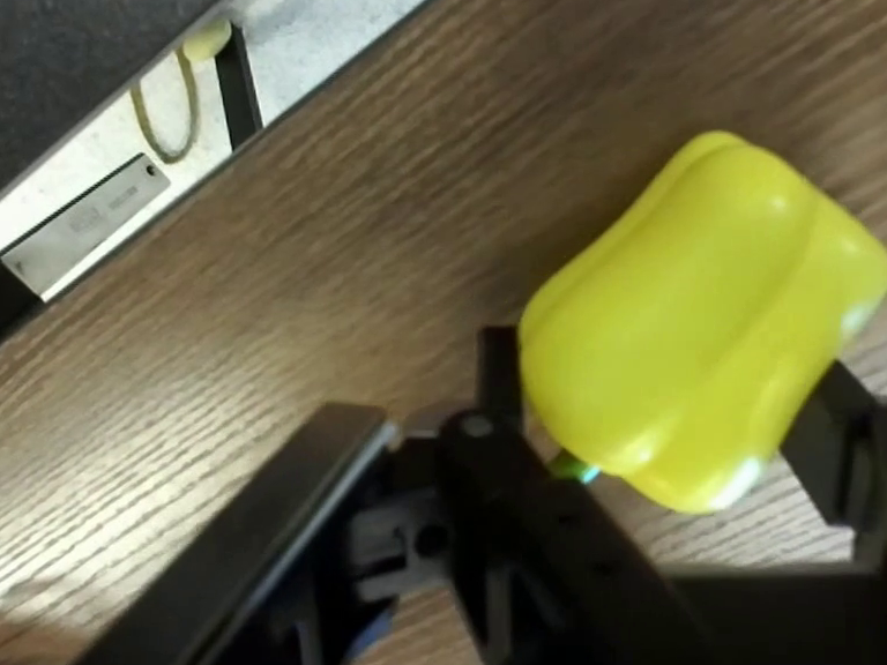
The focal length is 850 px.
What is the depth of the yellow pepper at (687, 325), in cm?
14.6
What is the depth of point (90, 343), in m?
0.184
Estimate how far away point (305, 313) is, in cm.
17.8
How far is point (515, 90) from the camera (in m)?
0.154
